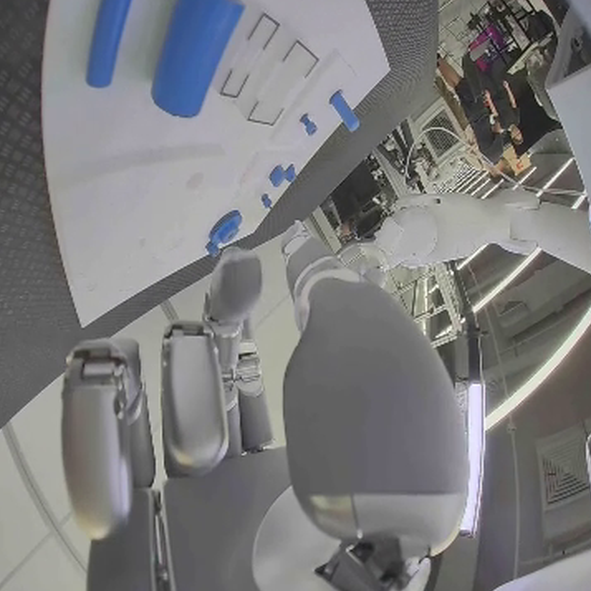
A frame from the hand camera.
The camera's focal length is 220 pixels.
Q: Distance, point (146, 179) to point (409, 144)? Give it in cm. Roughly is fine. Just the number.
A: 81
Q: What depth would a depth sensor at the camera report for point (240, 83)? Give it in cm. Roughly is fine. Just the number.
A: 13
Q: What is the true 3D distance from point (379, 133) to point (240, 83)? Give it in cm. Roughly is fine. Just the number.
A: 52
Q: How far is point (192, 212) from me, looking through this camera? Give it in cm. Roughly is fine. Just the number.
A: 25
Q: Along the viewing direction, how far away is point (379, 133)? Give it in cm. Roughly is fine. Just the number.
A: 52
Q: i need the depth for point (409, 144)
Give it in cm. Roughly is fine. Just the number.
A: 66
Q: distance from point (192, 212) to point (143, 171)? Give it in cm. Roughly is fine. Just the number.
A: 11
